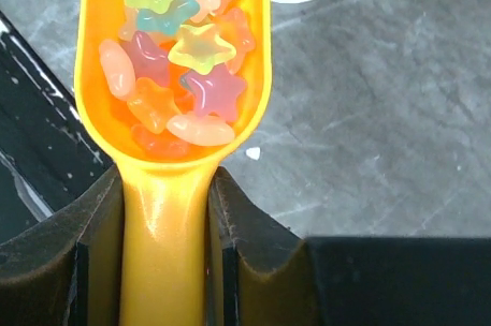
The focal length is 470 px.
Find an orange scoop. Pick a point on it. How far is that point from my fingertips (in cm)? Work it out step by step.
Where the fingertips would meet: at (170, 174), depth ≈ 14.9 cm
Orange scoop: at (176, 21), depth ≈ 15.1 cm
Forward = object depth - fingertip depth = 15.1 - 14.9 = 0.2 cm
Right of the fingertips ≈ 0.2 cm
Down from the fingertips ≈ -4.9 cm
Straight-line distance = √(forward² + right² + down²) = √(0.2² + 0.2² + (-4.9)²) = 4.9 cm
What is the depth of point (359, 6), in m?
0.316
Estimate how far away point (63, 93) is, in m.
0.331
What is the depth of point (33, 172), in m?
0.333
